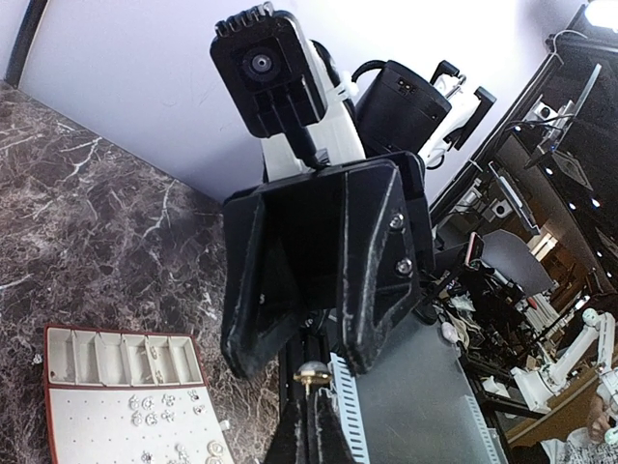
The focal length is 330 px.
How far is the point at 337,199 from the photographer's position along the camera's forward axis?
0.481 ft

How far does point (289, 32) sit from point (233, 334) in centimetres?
10.9

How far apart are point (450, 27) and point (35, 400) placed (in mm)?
823

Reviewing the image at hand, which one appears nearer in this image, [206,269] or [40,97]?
[206,269]

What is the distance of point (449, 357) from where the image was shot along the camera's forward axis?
2.268ft

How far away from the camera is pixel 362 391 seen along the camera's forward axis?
0.439m

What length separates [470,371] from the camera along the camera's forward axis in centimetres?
68.9

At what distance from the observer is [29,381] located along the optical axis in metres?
0.194

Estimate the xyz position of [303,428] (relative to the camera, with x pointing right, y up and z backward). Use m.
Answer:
(0.001, -0.049, -0.074)

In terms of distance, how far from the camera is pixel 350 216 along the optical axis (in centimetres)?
11.5

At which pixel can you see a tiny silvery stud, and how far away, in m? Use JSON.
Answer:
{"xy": [314, 371], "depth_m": 0.090}

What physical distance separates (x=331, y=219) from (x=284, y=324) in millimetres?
52

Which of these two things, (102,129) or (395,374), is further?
(102,129)

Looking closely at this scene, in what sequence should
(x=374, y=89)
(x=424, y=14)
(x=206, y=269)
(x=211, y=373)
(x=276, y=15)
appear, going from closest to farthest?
(x=276, y=15)
(x=374, y=89)
(x=211, y=373)
(x=206, y=269)
(x=424, y=14)

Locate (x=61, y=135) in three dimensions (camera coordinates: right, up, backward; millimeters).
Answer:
(-420, 171, -460)

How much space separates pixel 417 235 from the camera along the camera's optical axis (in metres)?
0.164

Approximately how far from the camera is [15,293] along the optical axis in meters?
0.240

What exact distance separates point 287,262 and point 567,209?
21.886ft
